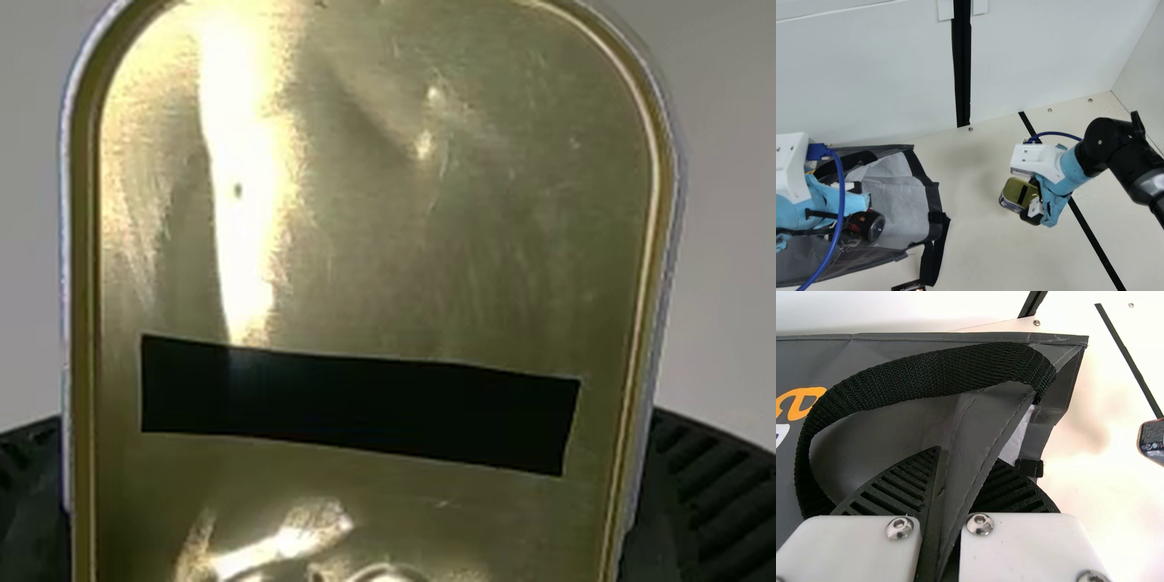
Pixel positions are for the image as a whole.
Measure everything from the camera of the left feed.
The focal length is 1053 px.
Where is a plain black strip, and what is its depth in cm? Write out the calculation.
Pixel: (361, 406)
Opposite edges: (143, 380), (572, 427)
Span in pixels = √((572 − 143)² + (427 − 380)²) = 432 px
Physical span ≈ 4.0 cm
Depth = focal length × physical span ÷ span in pixels = 1053 × 4.0 ÷ 432 = 9.8 cm
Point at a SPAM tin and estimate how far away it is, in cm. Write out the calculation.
Pixel: (369, 212)
Opposite edges: (65, 403), (639, 474)
Span in pixels = √((639 − 65)² + (474 − 403)²) = 578 px
Physical span ≈ 5.4 cm
Depth = focal length × physical span ÷ span in pixels = 1053 × 5.4 ÷ 578 = 9.8 cm
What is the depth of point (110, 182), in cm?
9.5
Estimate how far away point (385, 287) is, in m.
0.095
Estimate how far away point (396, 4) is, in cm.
9.0
